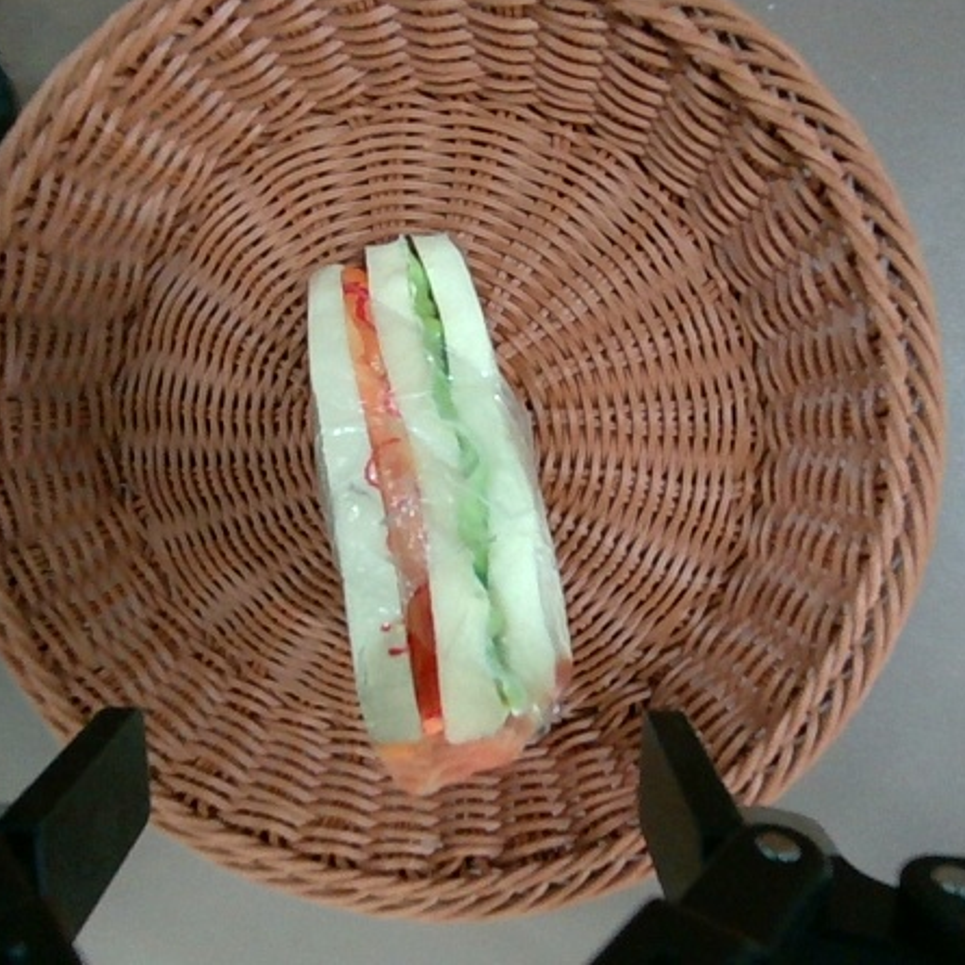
Please say distance from gripper finger tip until the basket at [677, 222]. The basket is 0.178m away.
